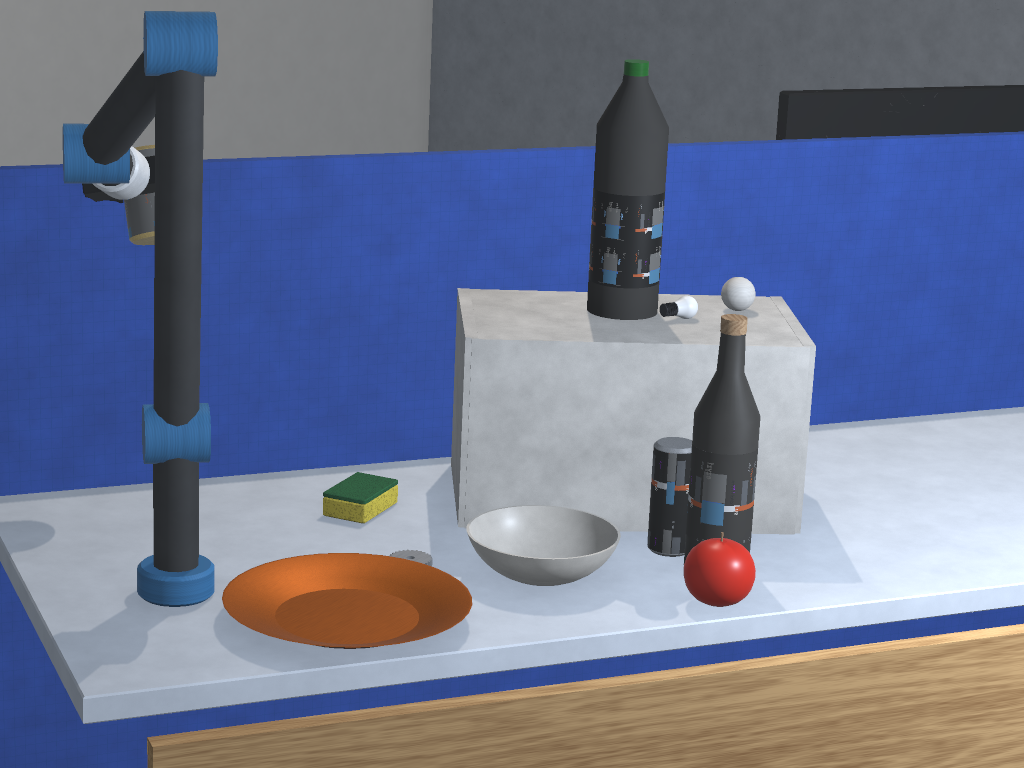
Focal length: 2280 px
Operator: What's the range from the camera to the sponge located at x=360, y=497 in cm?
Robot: about 274 cm
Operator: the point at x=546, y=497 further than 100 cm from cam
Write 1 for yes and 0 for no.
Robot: 1
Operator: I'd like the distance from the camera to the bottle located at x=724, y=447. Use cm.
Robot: about 258 cm
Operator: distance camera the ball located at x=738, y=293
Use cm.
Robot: about 283 cm
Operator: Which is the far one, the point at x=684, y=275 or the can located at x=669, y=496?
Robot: the point at x=684, y=275
